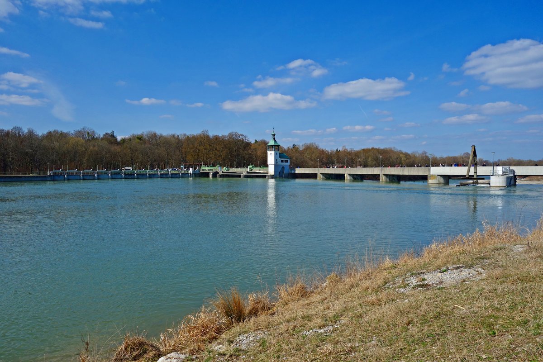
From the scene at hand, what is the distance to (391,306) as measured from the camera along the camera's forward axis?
6.66 m

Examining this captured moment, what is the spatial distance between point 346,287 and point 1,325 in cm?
896

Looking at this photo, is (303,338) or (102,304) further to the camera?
(102,304)

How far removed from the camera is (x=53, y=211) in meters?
31.7

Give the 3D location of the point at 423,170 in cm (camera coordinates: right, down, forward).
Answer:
(3275, -220, 7725)

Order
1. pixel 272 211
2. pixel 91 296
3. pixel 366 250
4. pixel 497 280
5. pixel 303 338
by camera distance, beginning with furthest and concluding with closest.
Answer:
pixel 272 211 > pixel 366 250 > pixel 91 296 > pixel 497 280 > pixel 303 338

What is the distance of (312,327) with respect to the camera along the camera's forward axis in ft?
21.2

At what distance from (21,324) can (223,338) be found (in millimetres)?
6172

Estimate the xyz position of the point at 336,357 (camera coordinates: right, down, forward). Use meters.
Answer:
(0.93, 2.50, 5.07)

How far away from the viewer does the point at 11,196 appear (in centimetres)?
4762

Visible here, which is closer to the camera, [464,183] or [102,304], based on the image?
[102,304]

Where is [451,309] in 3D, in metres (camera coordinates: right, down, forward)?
(3.06, 2.18, 6.07)

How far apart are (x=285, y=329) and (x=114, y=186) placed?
2781 inches

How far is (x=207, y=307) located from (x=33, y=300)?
552cm

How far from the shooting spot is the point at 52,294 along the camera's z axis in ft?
37.9

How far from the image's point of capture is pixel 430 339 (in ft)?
16.7

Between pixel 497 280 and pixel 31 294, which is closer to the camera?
pixel 497 280

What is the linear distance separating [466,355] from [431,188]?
63466mm

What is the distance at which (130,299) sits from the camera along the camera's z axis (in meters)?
11.0

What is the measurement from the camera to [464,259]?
32.3 ft

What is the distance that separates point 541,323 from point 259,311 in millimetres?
5341

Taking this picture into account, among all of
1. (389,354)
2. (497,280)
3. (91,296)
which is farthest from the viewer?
(91,296)

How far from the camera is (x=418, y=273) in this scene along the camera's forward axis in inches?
373
